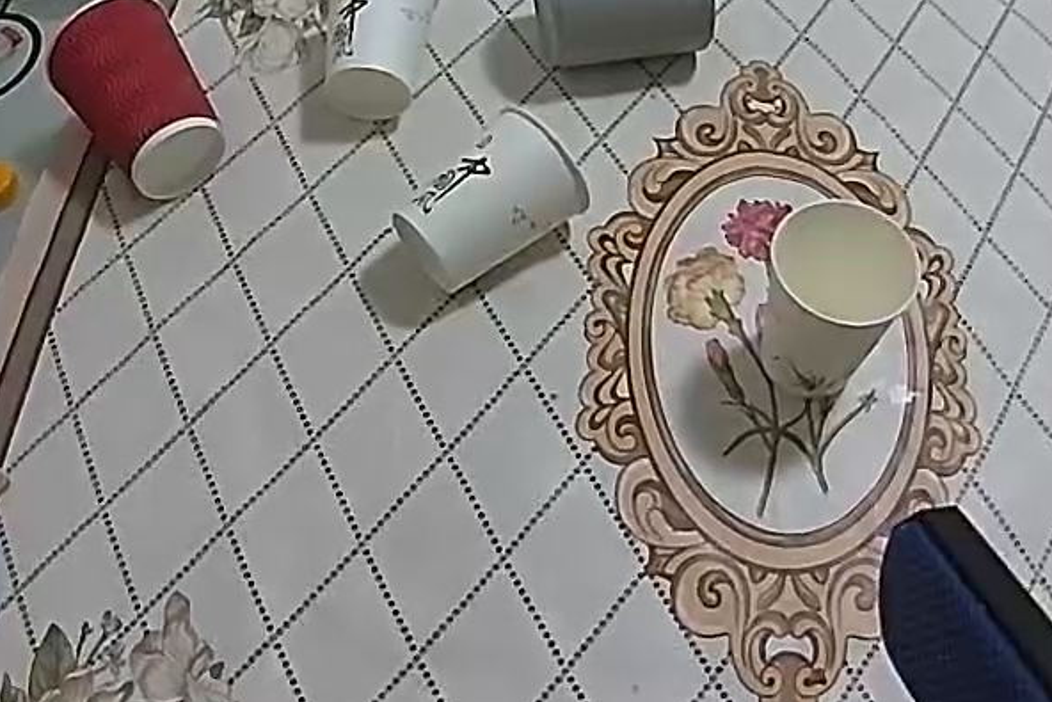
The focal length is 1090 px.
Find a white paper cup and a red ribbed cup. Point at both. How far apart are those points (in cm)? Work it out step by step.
White paper cup: at (486, 201), depth ≈ 56.3 cm
Red ribbed cup: at (135, 98), depth ≈ 61.6 cm
Gap in the image plane ≈ 20.7 cm
Depth gap = 61.6 - 56.3 = 5.3 cm
Distance = √(gap in the image plane² + depth gap²) = √(20.7² + 5.3²) = 21.4 cm
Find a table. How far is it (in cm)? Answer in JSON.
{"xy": [331, 503], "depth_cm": 51.9}
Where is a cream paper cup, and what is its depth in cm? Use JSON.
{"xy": [837, 299], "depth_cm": 47.4}
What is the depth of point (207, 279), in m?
0.61
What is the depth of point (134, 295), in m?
0.61
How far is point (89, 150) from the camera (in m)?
0.68
